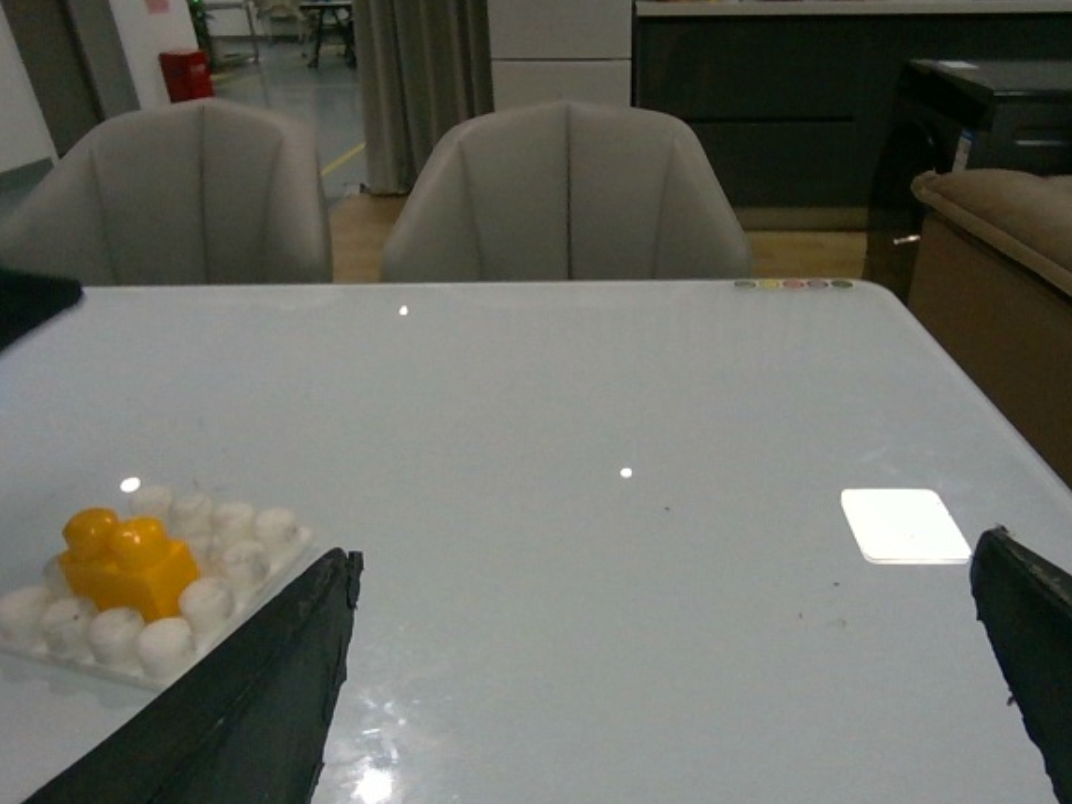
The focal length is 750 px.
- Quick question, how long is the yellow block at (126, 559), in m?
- 0.073m or so.
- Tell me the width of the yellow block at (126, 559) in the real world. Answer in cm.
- Around 5.0cm, I'd say.
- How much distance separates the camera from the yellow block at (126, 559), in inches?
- About 15.9in.
